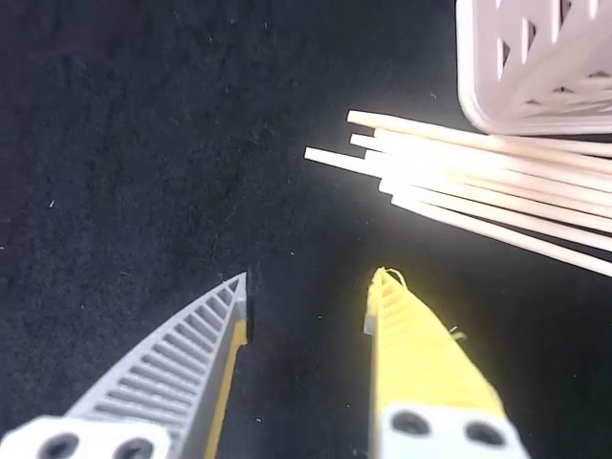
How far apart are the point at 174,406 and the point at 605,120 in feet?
0.65

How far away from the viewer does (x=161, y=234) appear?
181mm

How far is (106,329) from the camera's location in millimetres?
181

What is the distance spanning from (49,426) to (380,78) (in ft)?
0.54

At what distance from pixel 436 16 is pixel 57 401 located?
226 millimetres

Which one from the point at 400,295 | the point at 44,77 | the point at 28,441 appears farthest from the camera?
the point at 44,77

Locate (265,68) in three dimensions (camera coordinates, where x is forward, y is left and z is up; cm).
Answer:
(18.2, 1.2, 6.5)

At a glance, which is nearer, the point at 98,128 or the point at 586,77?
the point at 586,77

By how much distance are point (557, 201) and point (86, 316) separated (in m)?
0.20

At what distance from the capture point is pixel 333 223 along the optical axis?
184 mm

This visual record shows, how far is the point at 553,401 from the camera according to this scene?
18.9 cm

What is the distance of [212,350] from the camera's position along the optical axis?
10.3 cm

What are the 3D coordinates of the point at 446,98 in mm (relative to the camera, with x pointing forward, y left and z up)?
(185, -64, 54)

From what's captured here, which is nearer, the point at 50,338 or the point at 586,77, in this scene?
the point at 586,77

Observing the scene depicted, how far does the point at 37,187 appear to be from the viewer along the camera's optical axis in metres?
0.18

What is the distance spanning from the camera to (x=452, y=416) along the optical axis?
7.6cm

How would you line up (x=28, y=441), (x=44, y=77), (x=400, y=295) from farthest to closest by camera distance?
1. (x=44, y=77)
2. (x=400, y=295)
3. (x=28, y=441)

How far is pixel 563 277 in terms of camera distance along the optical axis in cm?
18.8

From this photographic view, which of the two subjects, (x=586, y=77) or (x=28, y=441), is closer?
(x=28, y=441)

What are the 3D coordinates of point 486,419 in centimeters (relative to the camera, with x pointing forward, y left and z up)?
(7.6, -3.3, -3.4)

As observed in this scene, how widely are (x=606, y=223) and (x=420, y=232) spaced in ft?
0.26

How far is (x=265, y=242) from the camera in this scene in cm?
18.3

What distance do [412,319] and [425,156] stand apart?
93 millimetres
